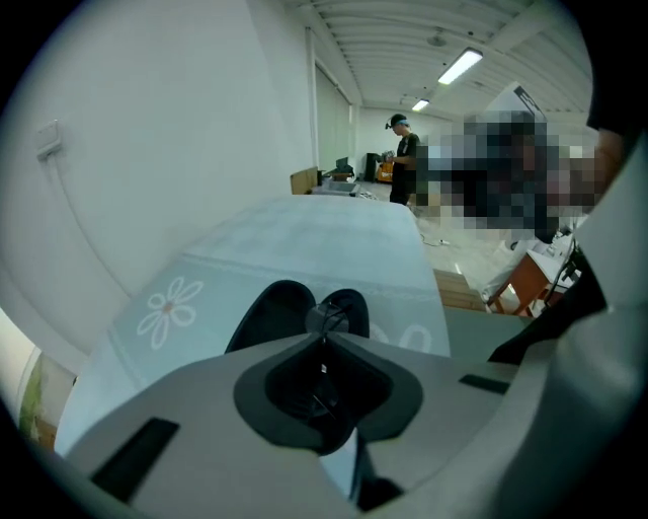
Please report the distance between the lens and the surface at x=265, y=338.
Somewhere near 14.9 centimetres.
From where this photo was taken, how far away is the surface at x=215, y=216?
The camera is 62.9 centimetres from the surface at x=215, y=216.
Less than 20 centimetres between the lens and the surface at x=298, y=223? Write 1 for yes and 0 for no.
0
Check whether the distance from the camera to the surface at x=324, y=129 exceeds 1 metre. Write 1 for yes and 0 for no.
1
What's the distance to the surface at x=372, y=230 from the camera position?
Roughly 35.9 centimetres from the viewpoint.
